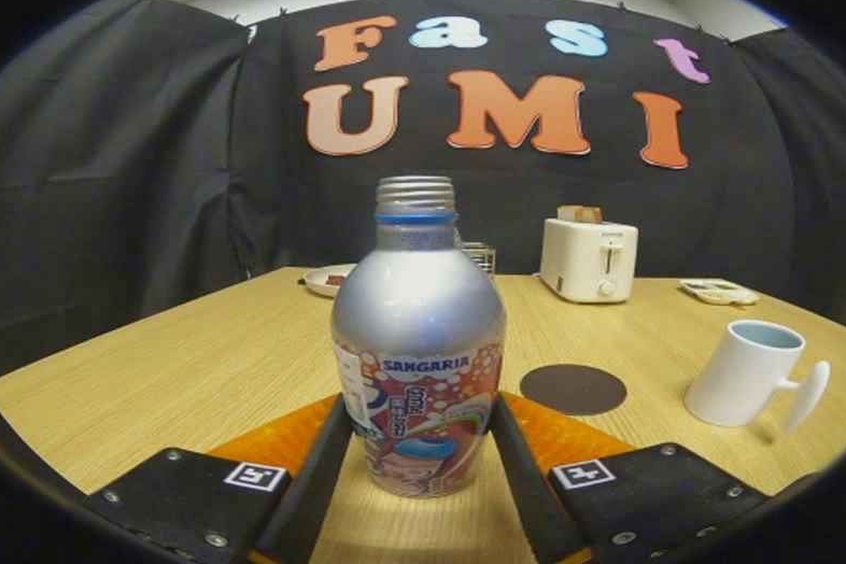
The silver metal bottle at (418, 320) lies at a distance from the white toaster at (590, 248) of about 44 centimeters.
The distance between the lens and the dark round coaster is 24 centimeters.
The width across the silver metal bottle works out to 5 centimeters.
